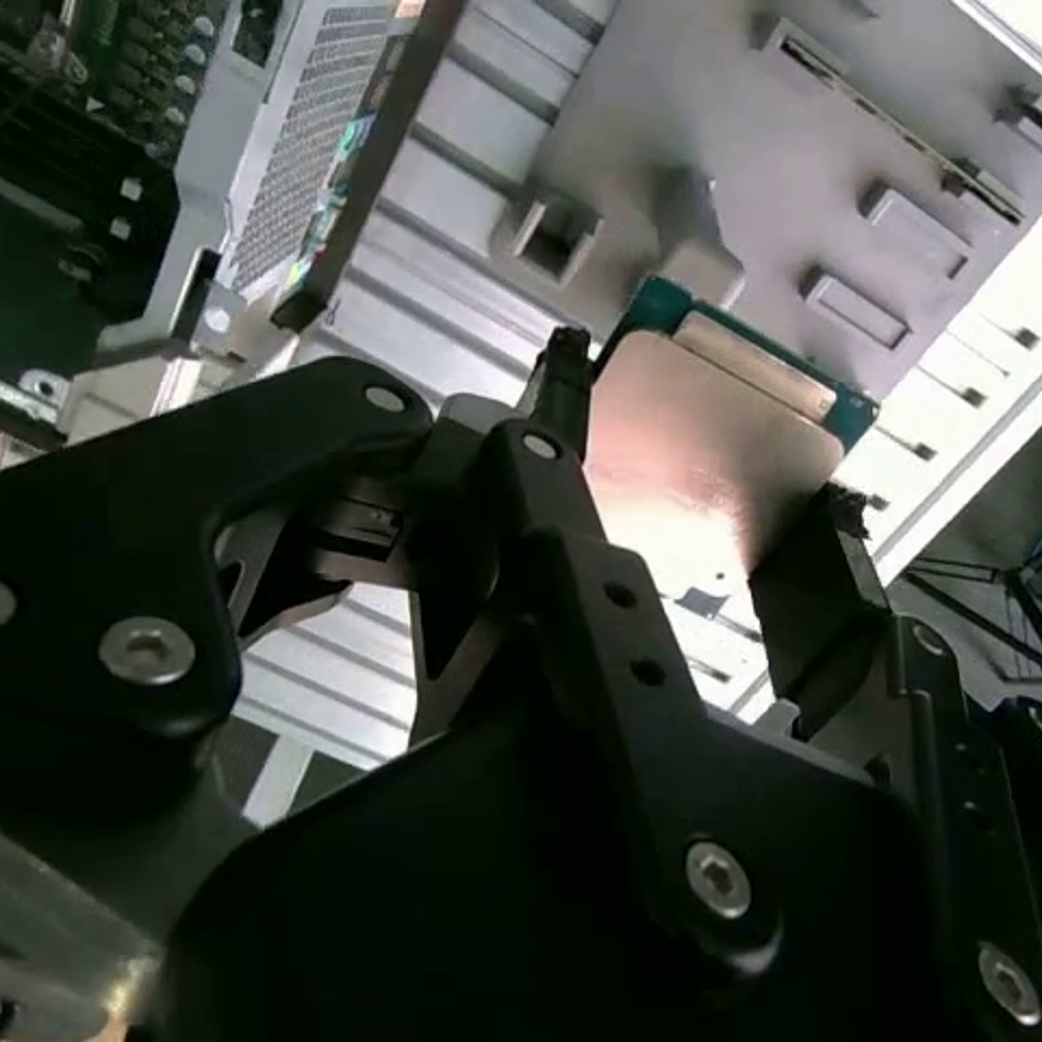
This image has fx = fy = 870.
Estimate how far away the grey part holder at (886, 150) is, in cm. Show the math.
True size ≈ 21.7 cm
Edges: (586, 65), (980, 285)
Size in pixels = √((980 - 586)² + (285 - 65)²) = 451 px
Distance = focal length × true size / size in pixels = 870 × 21.7 / 451 = 41.9 cm
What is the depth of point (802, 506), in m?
0.148
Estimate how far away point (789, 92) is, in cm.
38.6
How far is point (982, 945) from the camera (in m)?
0.069
